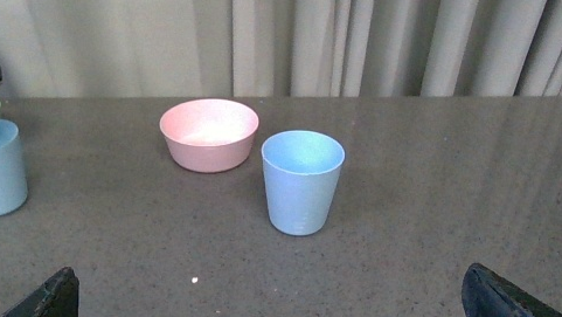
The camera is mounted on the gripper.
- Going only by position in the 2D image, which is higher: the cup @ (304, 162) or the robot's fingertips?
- The cup @ (304, 162)
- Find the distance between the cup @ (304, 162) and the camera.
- 47.8 centimeters
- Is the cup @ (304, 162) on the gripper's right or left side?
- Right
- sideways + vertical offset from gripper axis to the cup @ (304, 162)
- 6.6 centimeters to the right, 15.9 centimeters down
